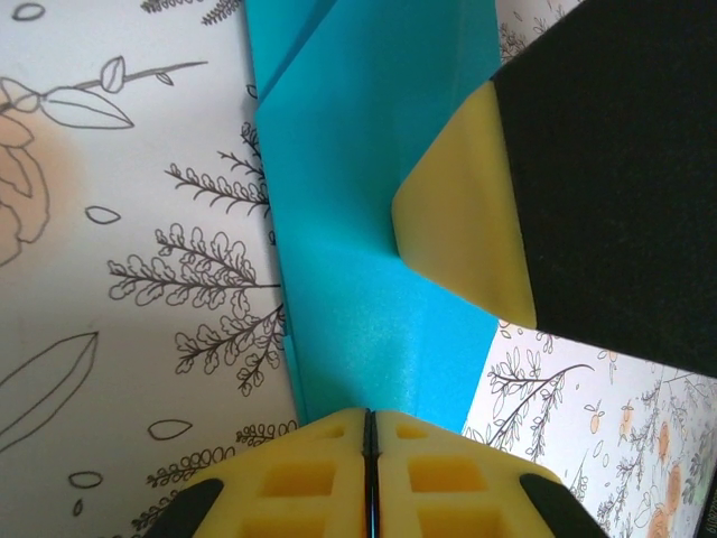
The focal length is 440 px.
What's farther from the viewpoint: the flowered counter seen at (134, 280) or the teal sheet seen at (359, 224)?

teal sheet

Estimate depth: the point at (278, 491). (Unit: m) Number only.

0.071

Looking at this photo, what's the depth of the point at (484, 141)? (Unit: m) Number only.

0.063

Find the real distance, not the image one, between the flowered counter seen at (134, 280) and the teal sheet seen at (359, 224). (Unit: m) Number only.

0.048

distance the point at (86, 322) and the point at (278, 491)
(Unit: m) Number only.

0.041

